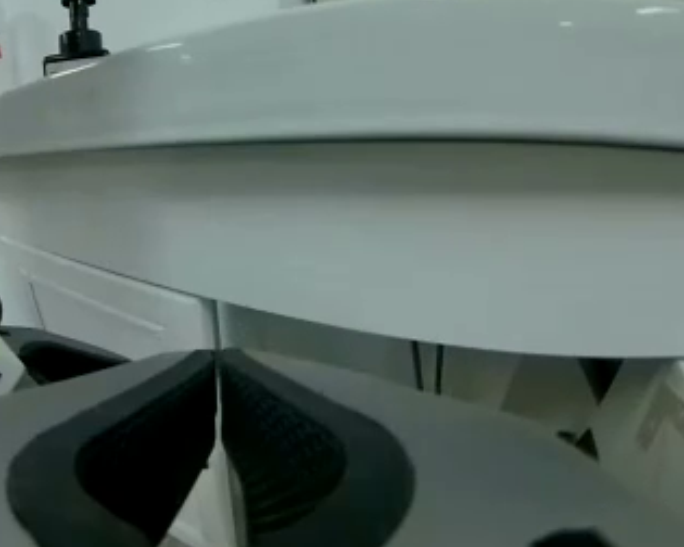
The camera's distance to point x=322, y=205 comes out to 14.5 cm.
The camera's distance to point x=407, y=265 comes out to 15.1 cm.
Depth-wise, of point x=444, y=103 and point x=437, y=226, the nearer is point x=444, y=103.
Comparing point x=272, y=257 with point x=428, y=150, the nearer to the camera is point x=428, y=150.
From where the picture was taken, point x=146, y=367 is about 8.3 cm away.
